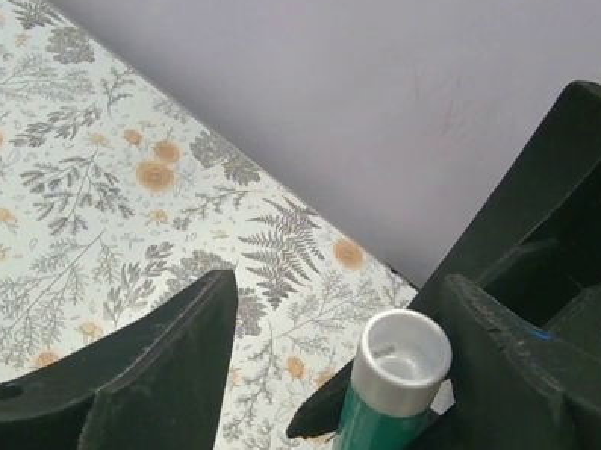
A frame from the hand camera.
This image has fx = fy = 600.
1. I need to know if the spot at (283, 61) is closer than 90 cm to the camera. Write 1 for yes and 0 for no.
1
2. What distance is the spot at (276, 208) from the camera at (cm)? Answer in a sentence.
From the viewpoint of this photo, the spot at (276, 208) is 70.0 cm away.
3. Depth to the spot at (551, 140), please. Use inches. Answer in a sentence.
The spot at (551, 140) is at a depth of 6.1 in.
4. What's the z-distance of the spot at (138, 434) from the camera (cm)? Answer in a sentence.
Relative to the camera, the spot at (138, 434) sits at a depth of 8.2 cm.
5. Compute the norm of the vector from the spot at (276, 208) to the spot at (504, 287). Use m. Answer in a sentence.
The real-world distance between the spot at (276, 208) and the spot at (504, 287) is approximately 0.548 m.
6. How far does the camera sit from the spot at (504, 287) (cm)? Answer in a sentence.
Looking through the camera, the spot at (504, 287) is about 16.0 cm away.
